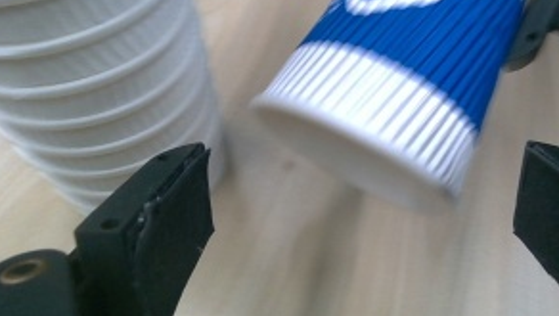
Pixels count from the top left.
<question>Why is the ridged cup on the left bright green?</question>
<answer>It isn't green; it's white.</answer>
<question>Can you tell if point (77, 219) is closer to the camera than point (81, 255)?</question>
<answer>No</answer>
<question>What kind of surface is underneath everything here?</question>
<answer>A light, wood-look surface.</answer>
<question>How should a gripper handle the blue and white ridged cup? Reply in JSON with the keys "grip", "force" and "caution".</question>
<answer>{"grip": "close the fingers on opposite sides of its wall", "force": "gentle", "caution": "avoid crushing the thin wall or knocking the other cup"}</answer>
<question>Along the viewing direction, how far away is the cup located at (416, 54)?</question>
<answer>Estimated at 11.0 cm.</answer>
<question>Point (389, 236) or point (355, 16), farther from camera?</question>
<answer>Point (389, 236) sits farther back.</answer>
